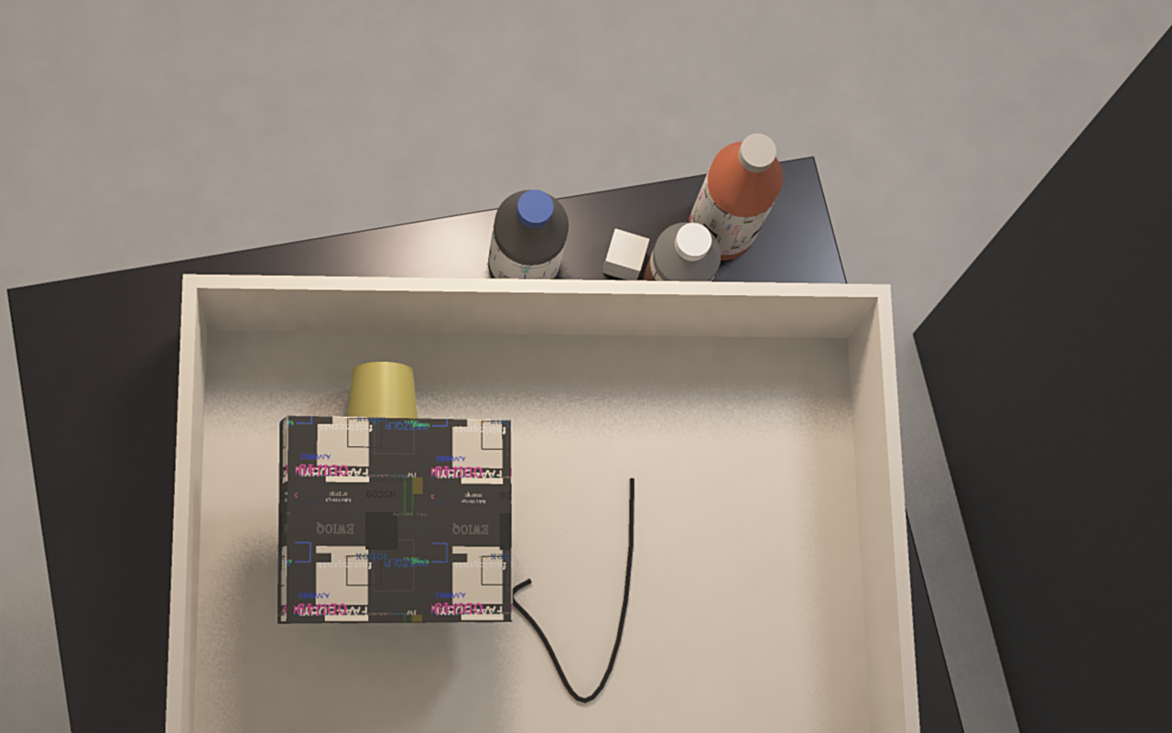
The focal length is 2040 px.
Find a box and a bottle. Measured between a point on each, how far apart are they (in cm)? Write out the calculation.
Box: pixel (394, 520), depth ≈ 165.5 cm
Bottle: pixel (684, 255), depth ≈ 175.5 cm
Gap across the image ≈ 32.6 cm
Depth gap = 175.5 - 165.5 = 10.0 cm
Distance = √(gap across the image² + depth gap²) = √(32.6² + 10.0²) = 34.1 cm
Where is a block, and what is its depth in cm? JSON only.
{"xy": [625, 256], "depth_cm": 183.7}
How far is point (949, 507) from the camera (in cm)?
262.6
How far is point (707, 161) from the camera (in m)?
2.730
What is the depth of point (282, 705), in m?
1.720
